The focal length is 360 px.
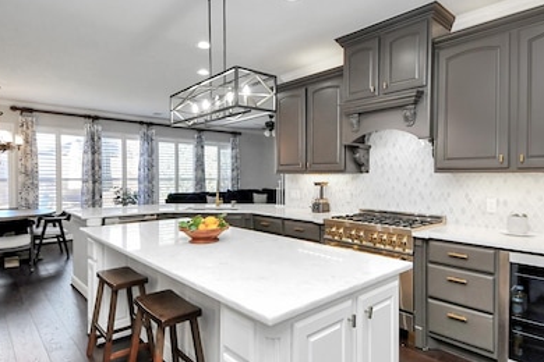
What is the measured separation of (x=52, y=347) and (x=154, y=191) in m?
5.57

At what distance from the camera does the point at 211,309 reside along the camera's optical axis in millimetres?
2030

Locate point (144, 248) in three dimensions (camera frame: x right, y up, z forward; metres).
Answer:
(-0.76, -0.41, 2.21)

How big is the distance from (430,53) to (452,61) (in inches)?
7.1

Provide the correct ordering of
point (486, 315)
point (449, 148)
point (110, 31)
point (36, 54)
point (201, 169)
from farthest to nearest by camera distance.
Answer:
1. point (201, 169)
2. point (36, 54)
3. point (110, 31)
4. point (449, 148)
5. point (486, 315)

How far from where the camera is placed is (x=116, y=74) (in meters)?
4.92

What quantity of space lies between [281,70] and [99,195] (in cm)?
475

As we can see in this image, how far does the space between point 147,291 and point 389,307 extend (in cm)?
180

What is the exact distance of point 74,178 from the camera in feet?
24.1

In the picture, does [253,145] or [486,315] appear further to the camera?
[253,145]

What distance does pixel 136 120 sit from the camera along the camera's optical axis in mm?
7986

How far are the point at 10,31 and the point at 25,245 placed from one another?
121 inches

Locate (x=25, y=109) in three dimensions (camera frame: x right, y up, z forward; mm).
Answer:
(-4336, 1254, 6677)

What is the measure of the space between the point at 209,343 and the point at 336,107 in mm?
2632

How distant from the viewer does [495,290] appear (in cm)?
232

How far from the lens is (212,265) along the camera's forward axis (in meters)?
1.80

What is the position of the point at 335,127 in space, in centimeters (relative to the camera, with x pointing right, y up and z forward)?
(67, 56, 382)

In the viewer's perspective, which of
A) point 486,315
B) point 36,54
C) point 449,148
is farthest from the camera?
point 36,54

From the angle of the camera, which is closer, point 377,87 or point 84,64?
point 377,87

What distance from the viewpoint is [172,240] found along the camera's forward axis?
2.51 metres

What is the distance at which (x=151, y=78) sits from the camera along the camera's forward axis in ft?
16.7

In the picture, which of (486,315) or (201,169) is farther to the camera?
(201,169)

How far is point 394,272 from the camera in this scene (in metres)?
1.65
